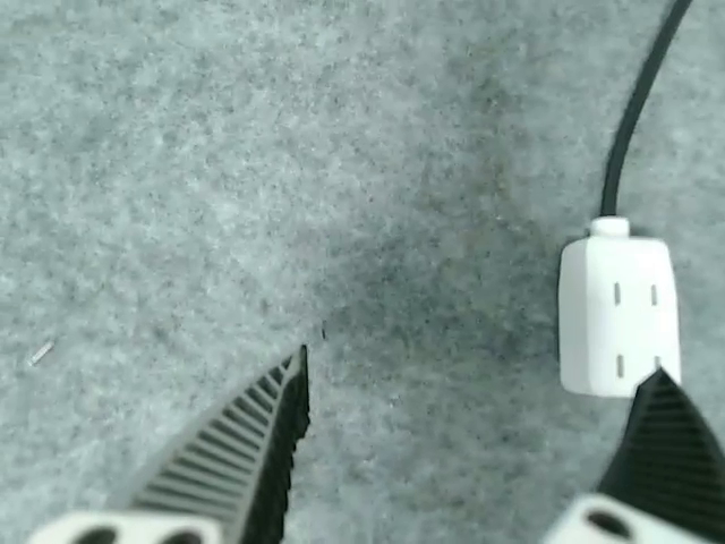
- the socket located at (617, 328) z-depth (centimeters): 15.4
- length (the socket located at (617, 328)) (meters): 0.058
